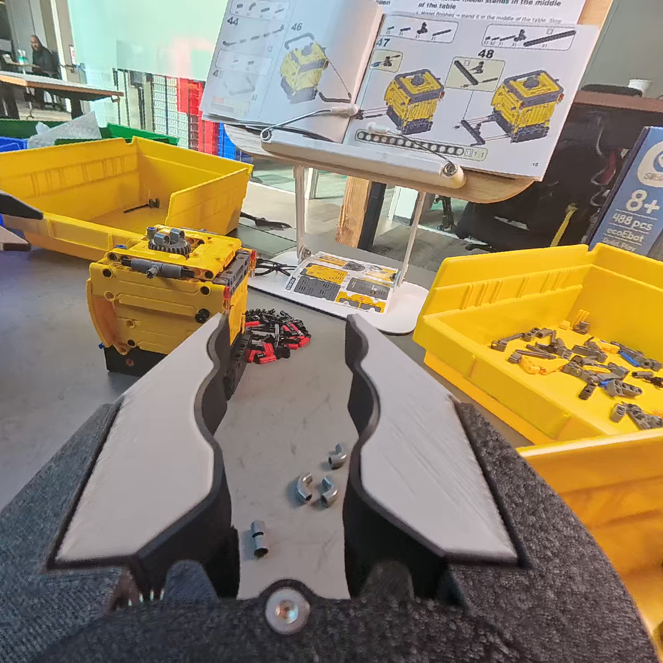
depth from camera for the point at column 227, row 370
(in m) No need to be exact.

0.29

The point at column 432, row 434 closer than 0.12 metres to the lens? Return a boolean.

true

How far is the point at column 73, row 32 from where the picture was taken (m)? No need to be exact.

4.81

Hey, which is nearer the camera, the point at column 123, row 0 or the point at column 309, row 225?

point at column 309, row 225

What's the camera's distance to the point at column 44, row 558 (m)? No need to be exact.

0.05

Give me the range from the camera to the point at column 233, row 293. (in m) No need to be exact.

0.28

